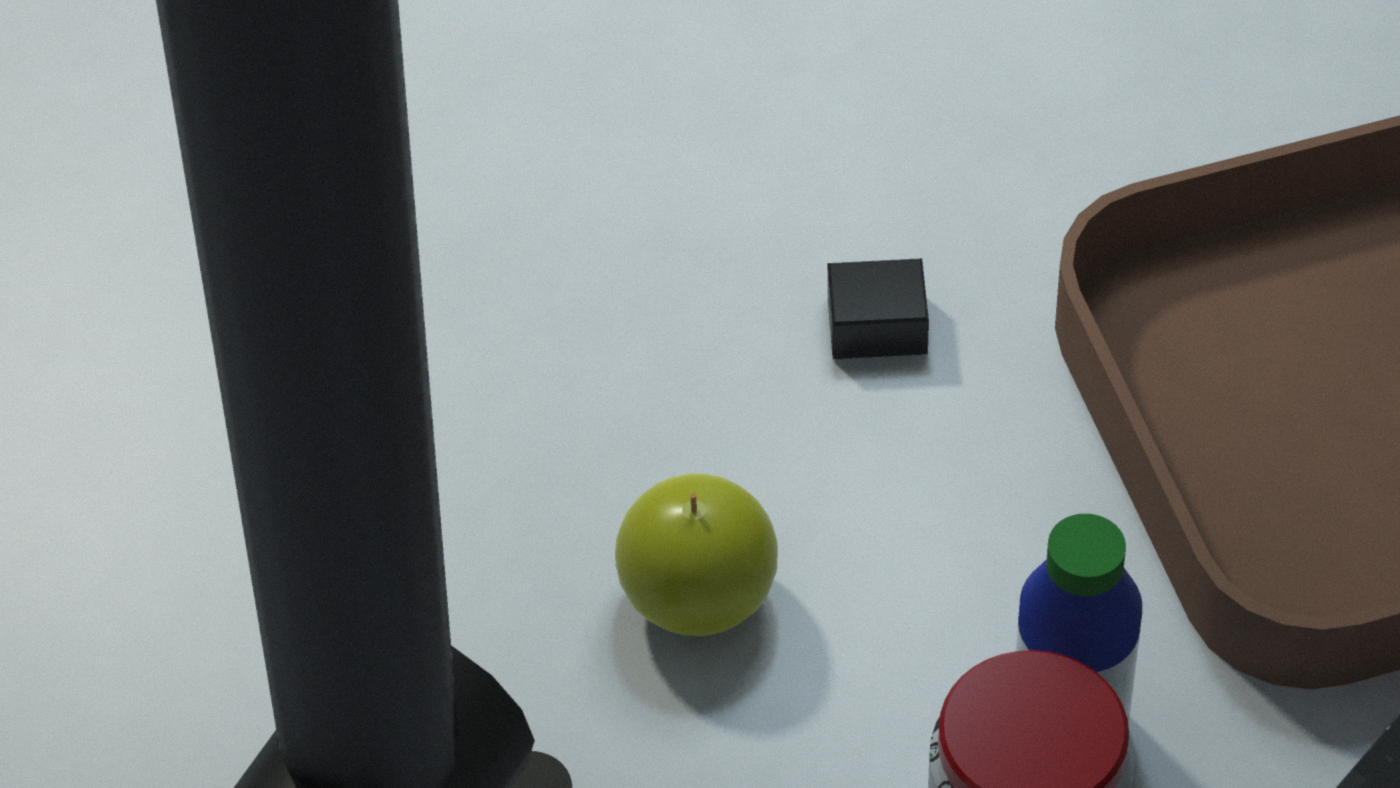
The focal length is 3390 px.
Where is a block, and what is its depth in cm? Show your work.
Position in the image: (877, 308)
Opposite edges: (829, 311), (926, 306)
Apparent size = sqrt((926 - 829)^2 + (311 - 306)^2) = 97 px
Physical size ≈ 4.3 cm
Depth = focal length * physical size / apparent size = 3390 * 4.3 / 97 = 150.3 cm
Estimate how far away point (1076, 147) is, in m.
1.605
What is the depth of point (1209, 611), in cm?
141.0
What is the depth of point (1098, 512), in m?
1.472
